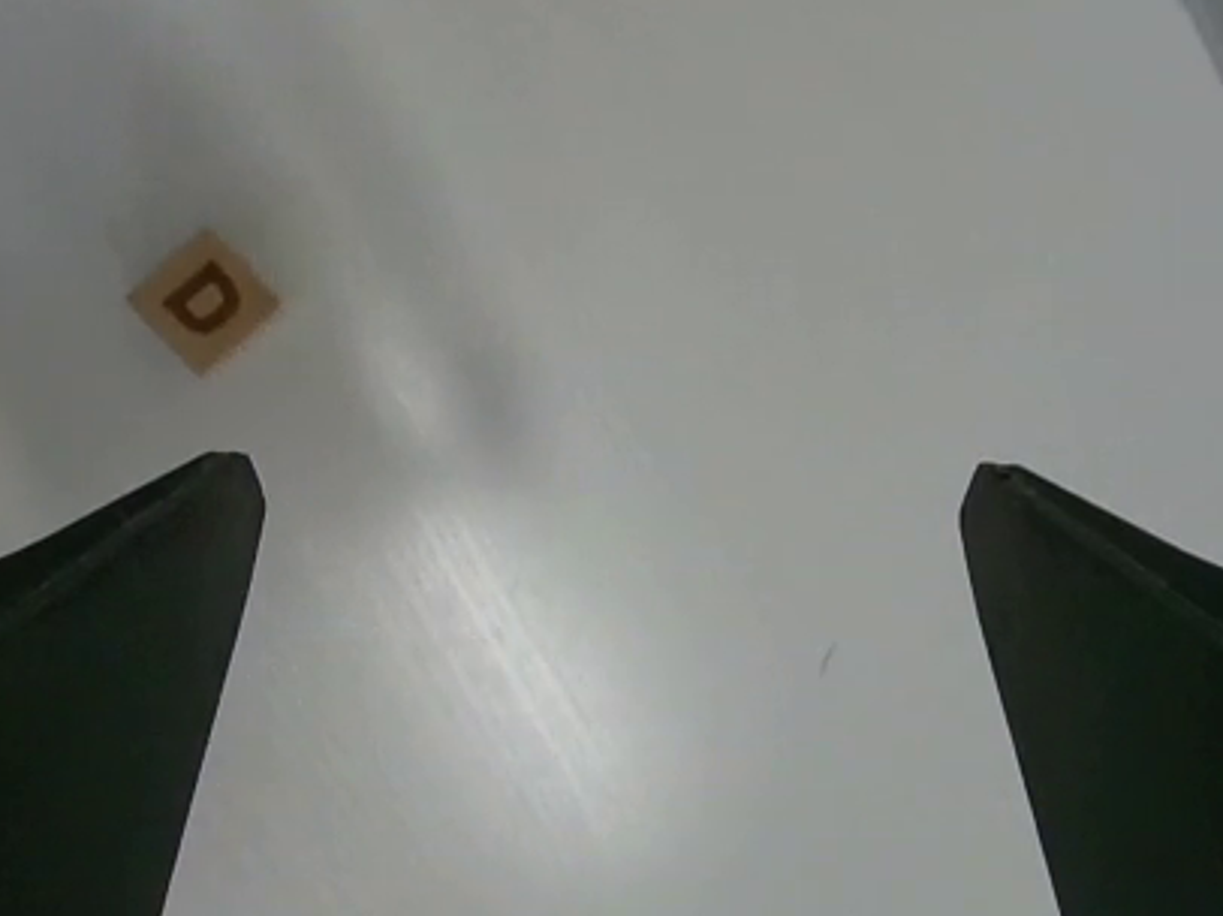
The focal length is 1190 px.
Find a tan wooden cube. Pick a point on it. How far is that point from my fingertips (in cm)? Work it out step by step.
Where the fingertips would meet: at (602, 488), depth ≈ 14.9 cm
Tan wooden cube: at (203, 299), depth ≈ 32.3 cm
Ahead = object depth - fingertip depth = 32.3 - 14.9 = 17.4 cm
Right of the fingertips ≈ -11.2 cm
Down from the fingertips ≈ -2.6 cm
Straight-line distance = √(ahead² + right² + down²) = √(17.4² + (-11.2)² + (-2.6)²) = 20.9 cm
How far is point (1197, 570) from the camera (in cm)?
10.3
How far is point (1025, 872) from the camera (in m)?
0.446
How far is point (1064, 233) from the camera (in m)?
0.458
